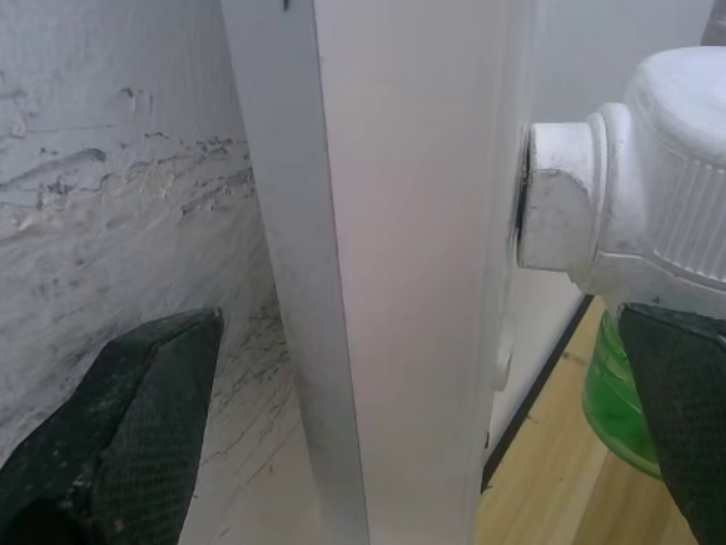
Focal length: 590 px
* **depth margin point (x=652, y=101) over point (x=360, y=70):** 2.3 cm
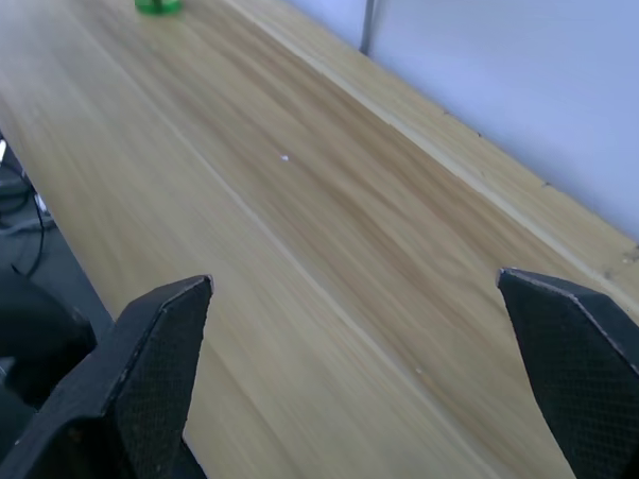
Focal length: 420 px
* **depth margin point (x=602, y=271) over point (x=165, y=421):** 20.2 cm
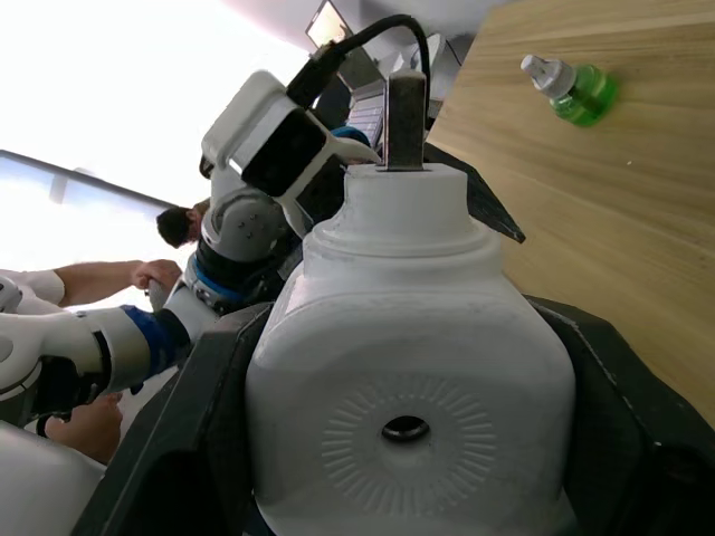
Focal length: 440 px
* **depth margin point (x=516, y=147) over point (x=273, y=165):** 26.0 cm
